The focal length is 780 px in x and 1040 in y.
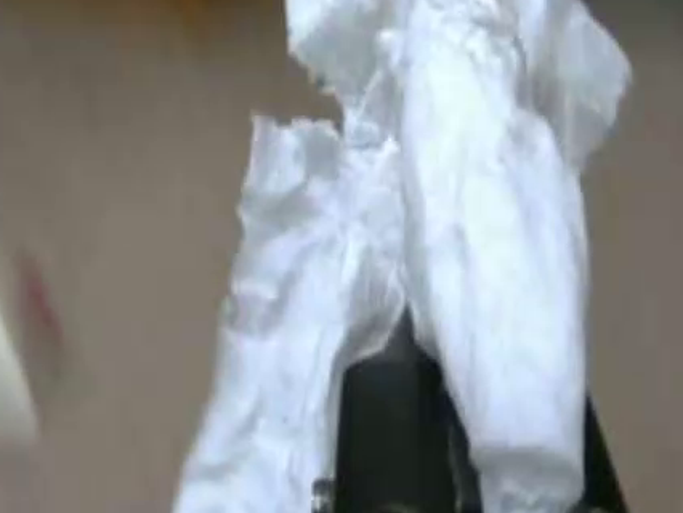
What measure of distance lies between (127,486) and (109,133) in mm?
315

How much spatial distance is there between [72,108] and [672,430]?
1.680ft

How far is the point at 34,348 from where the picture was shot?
1.521 feet

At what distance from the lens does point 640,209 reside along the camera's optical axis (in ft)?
1.87

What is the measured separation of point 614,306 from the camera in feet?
1.60

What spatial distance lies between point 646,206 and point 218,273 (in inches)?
12.30

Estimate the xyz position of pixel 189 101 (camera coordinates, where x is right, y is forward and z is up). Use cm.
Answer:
(-12.7, 69.3, 9.7)

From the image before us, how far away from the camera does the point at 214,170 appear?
0.61 m

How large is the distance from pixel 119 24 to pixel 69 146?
211 millimetres

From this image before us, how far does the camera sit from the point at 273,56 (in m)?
0.77

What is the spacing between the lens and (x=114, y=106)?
0.69 m

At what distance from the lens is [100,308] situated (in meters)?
0.49

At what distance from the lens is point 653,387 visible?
0.43m

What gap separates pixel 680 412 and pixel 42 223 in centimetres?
42.3

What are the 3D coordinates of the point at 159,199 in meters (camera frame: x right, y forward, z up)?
(-0.129, 0.581, 0.029)

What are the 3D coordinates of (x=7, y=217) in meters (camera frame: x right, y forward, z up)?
(-0.230, 0.564, 0.019)

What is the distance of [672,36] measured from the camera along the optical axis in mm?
806

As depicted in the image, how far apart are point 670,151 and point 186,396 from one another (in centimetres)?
42.1
